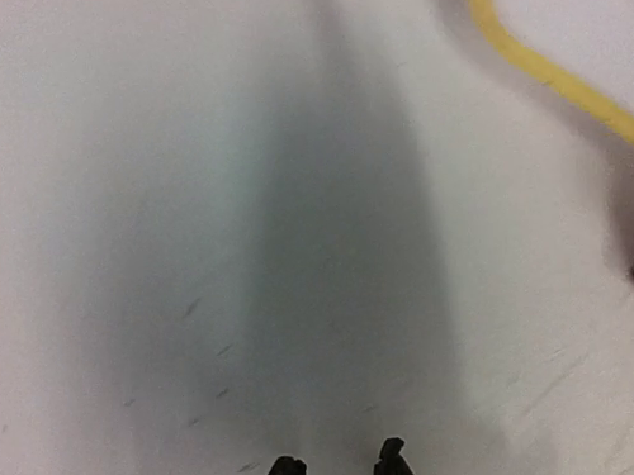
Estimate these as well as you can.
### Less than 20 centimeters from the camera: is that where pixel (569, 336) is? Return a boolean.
true

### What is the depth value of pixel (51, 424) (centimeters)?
approximately 11.7 centimeters

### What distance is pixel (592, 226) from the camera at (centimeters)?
approximately 9.9 centimeters

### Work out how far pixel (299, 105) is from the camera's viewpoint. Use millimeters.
approximately 122 millimeters

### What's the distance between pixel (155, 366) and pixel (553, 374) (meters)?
approximately 0.106 meters

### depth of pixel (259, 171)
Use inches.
approximately 4.7 inches

